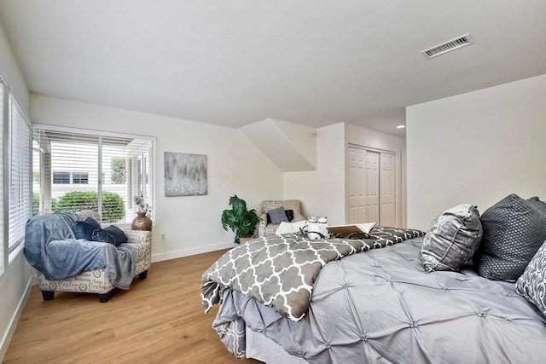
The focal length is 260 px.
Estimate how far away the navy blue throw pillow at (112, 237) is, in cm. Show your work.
Endpoints: (94, 231), (128, 239)
Physical size: about 40.5 cm
Size in pixels = sqrt((128 - 94)^2 + (239 - 231)^2) = 35 px
Depth = focal length * physical size / size in pixels = 260 * 40.5 / 35 = 300.9 cm
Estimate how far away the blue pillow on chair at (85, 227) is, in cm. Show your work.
Endpoints: (74, 228), (101, 228)
Physical size: about 30.4 cm
Size in pixels = 101 - 74 = 27 px
Depth = focal length * physical size / size in pixels = 260 * 30.4 / 27 = 292.7 cm
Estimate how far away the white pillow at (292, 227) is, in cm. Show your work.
Endpoints: (276, 228), (304, 226)
Physical size: about 24.8 cm
Size in pixels = sqrt((304 - 276)^2 + (228 - 226)^2) = 28 px
Depth = focal length * physical size / size in pixels = 260 * 24.8 / 28 = 230.3 cm
